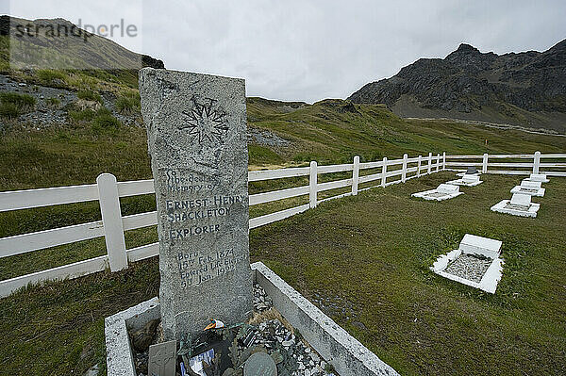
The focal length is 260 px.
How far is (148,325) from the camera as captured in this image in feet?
8.61

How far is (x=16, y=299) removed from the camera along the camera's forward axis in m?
3.07

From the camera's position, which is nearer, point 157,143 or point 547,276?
point 157,143

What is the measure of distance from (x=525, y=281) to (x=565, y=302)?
49 cm

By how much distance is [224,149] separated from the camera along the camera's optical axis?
2.57 meters

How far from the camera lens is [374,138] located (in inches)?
1813

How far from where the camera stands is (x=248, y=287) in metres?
2.85

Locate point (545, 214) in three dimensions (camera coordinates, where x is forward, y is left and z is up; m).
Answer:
(7.15, -7.10, -0.71)

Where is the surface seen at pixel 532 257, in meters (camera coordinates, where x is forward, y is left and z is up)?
(4.56, -4.30, -1.20)

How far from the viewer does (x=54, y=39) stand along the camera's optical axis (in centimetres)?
2961

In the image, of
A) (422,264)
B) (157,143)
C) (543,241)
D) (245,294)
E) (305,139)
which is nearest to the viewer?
(157,143)

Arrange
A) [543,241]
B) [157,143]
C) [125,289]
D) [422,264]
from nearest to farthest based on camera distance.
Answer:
[157,143] < [125,289] < [422,264] < [543,241]

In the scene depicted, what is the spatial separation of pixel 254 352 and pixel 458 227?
5780 millimetres

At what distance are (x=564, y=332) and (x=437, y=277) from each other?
1331 millimetres

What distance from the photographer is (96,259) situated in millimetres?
3629

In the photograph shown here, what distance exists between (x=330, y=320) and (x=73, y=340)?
2.42m

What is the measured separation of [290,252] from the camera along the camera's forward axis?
464cm

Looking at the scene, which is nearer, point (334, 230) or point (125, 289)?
point (125, 289)

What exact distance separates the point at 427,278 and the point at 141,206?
22.6 feet

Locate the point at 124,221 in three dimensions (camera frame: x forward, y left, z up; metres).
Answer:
(3.86, 2.32, -0.50)

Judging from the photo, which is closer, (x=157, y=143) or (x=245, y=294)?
(x=157, y=143)

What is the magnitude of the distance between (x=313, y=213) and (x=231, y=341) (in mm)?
4707

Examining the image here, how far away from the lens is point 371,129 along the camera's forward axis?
5856cm
